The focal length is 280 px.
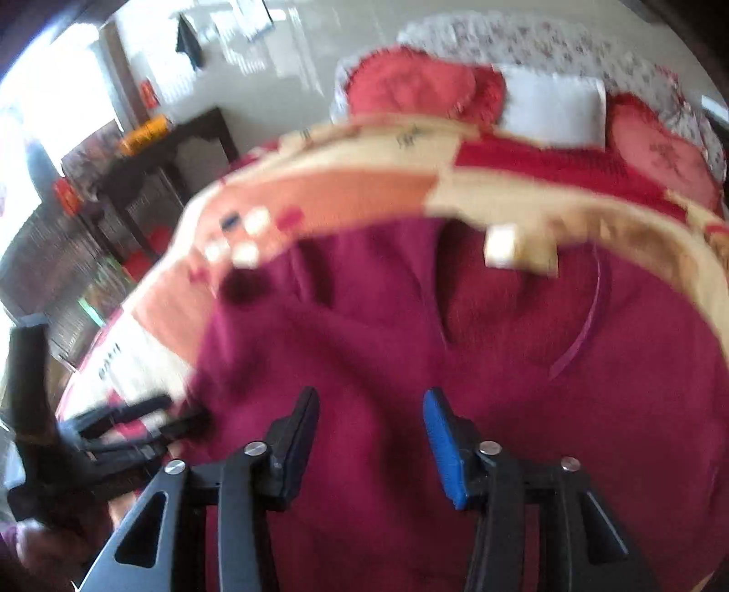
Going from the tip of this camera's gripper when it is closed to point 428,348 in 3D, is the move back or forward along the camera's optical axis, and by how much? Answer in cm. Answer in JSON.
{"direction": "forward", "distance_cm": 2.7}

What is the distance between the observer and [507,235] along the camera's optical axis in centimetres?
14.3

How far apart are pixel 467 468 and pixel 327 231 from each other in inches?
7.32

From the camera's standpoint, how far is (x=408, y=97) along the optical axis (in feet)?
1.591

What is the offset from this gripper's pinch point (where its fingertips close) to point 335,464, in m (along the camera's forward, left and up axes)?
(0.007, 0.018, -0.039)

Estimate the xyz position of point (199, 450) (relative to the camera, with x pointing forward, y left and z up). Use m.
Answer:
(0.149, 0.111, -0.085)

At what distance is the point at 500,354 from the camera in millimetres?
138

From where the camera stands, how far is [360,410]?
0.151 meters

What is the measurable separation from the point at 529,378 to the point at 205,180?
2269 millimetres

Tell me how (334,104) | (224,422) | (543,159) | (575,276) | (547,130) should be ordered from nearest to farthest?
1. (575,276)
2. (224,422)
3. (543,159)
4. (547,130)
5. (334,104)

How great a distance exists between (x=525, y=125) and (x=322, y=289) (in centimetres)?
57.7

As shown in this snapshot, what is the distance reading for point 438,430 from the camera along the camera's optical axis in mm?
93

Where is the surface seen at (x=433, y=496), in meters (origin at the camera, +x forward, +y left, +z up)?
(0.114, -0.032, -0.084)

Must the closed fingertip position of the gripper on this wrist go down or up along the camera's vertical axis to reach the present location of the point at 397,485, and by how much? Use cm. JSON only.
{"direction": "down", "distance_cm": 4.4}

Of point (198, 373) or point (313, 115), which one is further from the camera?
point (313, 115)

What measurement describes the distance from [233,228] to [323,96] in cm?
112.5

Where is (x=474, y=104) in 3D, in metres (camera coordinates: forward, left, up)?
(0.433, -0.230, 0.467)

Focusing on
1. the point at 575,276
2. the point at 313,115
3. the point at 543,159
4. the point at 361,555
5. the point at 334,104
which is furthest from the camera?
the point at 313,115

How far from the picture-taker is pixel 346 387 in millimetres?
160

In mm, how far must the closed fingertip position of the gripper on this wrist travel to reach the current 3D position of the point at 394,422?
24

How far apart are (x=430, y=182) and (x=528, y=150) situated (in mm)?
135

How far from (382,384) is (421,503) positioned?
6.9 cm

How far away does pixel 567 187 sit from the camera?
180mm

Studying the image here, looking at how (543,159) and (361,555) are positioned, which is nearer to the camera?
(361,555)

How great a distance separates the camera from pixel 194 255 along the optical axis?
29.4 centimetres

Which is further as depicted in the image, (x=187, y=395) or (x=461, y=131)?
(x=461, y=131)

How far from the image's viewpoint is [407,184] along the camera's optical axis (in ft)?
0.731
